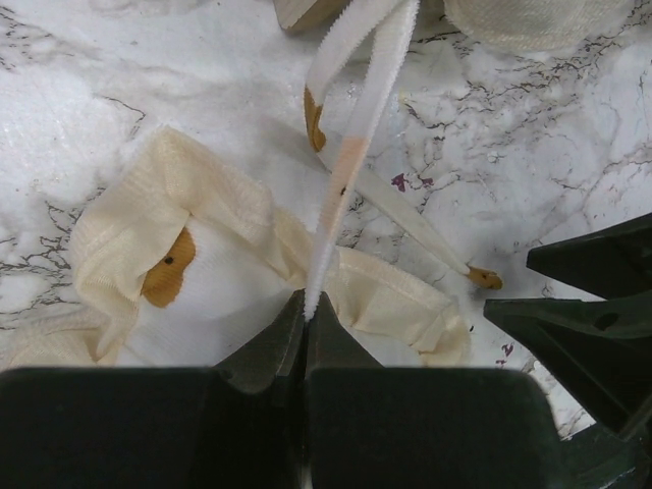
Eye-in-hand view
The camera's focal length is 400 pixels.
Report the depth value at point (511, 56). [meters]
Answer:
I'd say 0.214 meters.
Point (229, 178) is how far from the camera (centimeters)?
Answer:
Approximately 14.0 centimeters.
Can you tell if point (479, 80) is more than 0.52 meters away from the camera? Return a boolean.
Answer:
false
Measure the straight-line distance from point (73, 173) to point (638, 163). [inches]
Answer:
I get 13.1 inches.
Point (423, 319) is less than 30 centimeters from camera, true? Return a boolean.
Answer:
true
